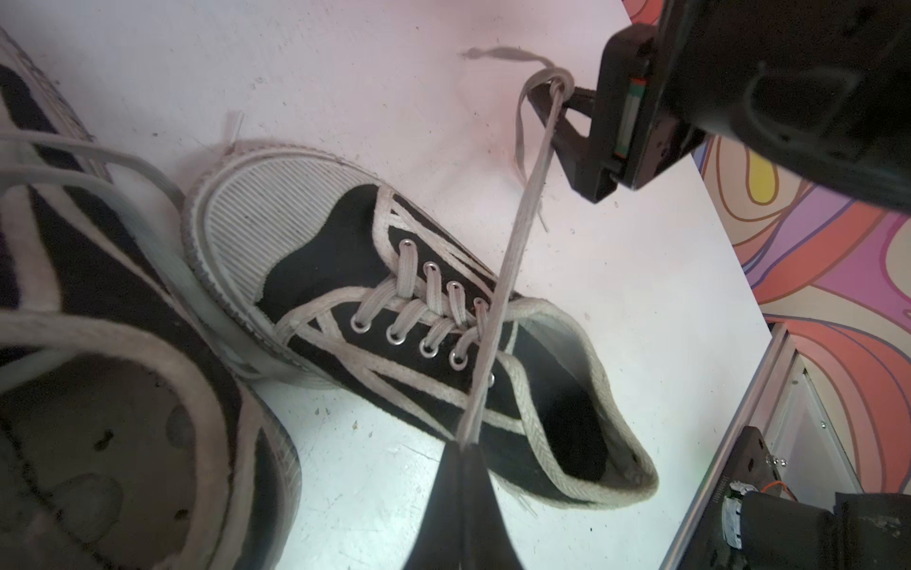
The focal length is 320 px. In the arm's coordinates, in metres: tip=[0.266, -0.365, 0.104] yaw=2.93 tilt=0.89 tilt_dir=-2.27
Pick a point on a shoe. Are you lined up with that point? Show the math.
Shoe: at (337, 271)
Where the gripper would land if it went straight down: (372, 426)
Error right in the picture: about -0.030 m
Error up in the picture: about 0.067 m
Picture right, in the arm's axes = (cos(yaw), sin(yaw)) = (cos(2.93), sin(2.93)) = (-0.978, 0.210)
Picture up, in the arm's axes = (-sin(yaw), cos(yaw)) = (-0.210, -0.978)
Move = error right * picture right + error up * picture up = -0.030 * (-0.978, 0.210) + 0.067 * (-0.210, -0.978) = (0.015, -0.072) m
New position = tip + move = (0.266, -0.365) + (0.015, -0.072) = (0.281, -0.437) m
Length of the move = sqrt(0.015^2 + (-0.072)^2) = 0.074 m
Lined up (within 0.02 m)? 0.074 >= 0.02, so no
